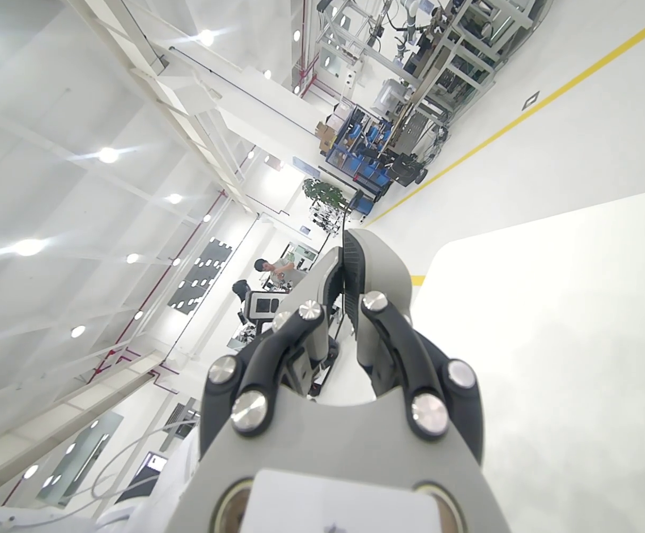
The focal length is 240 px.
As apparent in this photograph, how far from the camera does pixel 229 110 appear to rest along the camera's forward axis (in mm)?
5359

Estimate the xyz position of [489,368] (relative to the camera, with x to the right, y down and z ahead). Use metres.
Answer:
(0.235, 0.141, 0.327)

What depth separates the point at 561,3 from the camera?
1910 mm

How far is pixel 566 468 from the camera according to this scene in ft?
0.702

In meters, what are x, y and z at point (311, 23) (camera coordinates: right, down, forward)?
(-0.353, -8.096, 7.206)

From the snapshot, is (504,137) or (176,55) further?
(176,55)

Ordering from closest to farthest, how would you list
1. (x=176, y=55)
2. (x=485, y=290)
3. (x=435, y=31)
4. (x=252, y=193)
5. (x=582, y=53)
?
(x=485, y=290), (x=582, y=53), (x=435, y=31), (x=176, y=55), (x=252, y=193)

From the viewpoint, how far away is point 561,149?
121.9 cm

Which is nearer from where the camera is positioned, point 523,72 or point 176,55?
point 523,72

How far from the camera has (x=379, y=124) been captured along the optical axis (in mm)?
4560

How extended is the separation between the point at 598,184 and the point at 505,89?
2.124m

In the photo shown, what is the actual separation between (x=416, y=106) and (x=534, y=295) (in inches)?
164.80

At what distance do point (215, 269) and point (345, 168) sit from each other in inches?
222.99

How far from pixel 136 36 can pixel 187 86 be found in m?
0.999

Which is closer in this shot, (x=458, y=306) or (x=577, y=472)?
(x=577, y=472)

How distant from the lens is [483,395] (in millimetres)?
318

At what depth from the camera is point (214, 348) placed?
812.3 centimetres

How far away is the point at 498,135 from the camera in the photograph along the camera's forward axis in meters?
1.930

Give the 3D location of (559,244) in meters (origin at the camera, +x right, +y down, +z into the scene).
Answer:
(0.342, -0.031, 0.311)

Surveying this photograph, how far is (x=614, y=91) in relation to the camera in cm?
104.4

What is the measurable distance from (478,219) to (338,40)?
145.47 inches

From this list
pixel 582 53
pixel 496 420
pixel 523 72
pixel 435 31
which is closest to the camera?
pixel 496 420

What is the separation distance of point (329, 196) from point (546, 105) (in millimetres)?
5008
